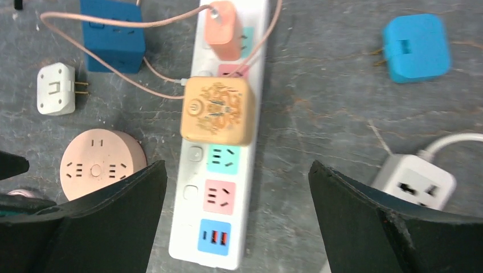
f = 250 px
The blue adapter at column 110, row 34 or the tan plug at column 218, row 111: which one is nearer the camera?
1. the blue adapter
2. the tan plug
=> 2.
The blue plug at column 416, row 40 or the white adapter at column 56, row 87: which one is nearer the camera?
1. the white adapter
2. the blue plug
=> 2.
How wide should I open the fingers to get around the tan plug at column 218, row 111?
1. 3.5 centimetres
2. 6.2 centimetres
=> 2.
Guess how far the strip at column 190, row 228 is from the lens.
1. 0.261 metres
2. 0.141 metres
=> 1.
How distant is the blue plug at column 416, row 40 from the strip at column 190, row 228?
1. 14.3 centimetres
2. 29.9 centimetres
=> 2.
